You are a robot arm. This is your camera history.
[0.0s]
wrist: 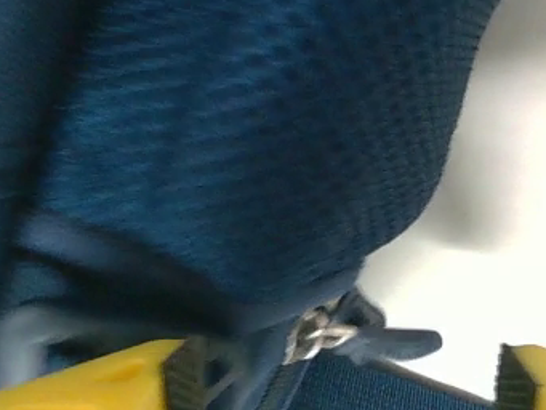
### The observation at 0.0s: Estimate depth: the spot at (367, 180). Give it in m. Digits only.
0.097

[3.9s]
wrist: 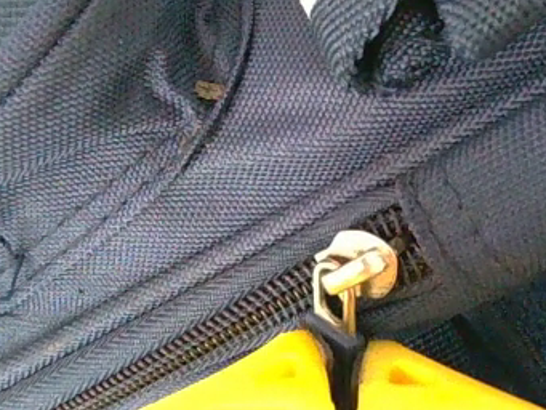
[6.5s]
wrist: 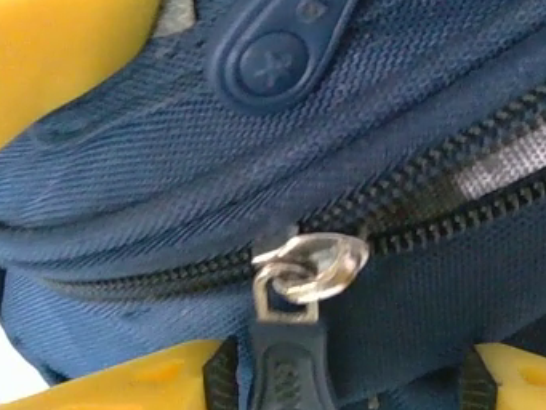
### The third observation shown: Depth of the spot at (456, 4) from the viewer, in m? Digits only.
0.070

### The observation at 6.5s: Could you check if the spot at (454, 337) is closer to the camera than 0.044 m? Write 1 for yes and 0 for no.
0

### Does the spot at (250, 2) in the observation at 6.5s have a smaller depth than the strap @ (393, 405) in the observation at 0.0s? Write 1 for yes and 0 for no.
1

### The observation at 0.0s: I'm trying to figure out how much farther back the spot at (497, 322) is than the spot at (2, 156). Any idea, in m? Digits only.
0.091

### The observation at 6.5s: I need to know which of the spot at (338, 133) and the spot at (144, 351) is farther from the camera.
spot at (144, 351)

